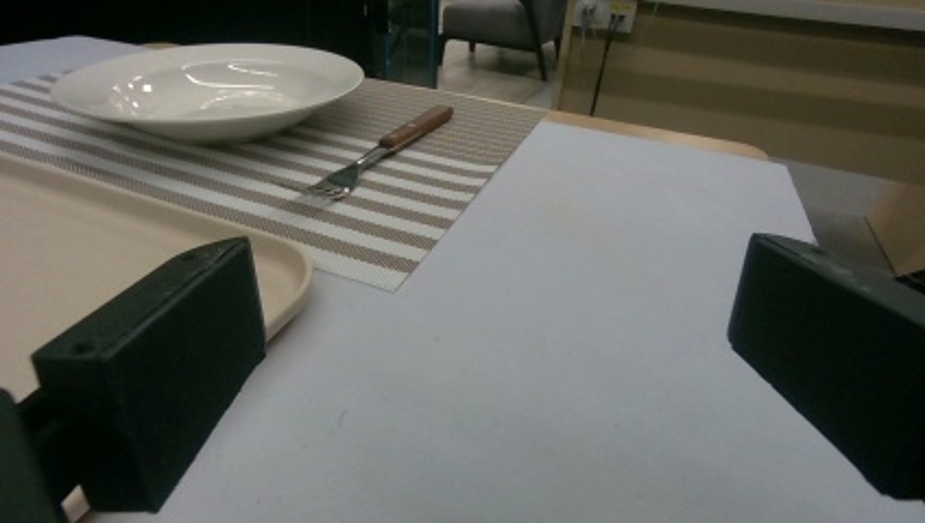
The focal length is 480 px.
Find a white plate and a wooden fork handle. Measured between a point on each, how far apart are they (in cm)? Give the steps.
White plate: pixel (217, 92), depth: about 41.1 cm
Wooden fork handle: pixel (435, 116), depth: about 38.9 cm
Gap in the image plane: about 19.4 cm
Depth gap = 41.1 - 38.9 = 2.2 cm
Straight-line distance = sqrt(gap in the image plane^2 + depth gap^2) = sqrt(19.4^2 + 2.2^2) = 19.5 cm
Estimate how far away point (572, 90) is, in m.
1.47
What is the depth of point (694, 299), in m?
0.22
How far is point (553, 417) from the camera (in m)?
0.17
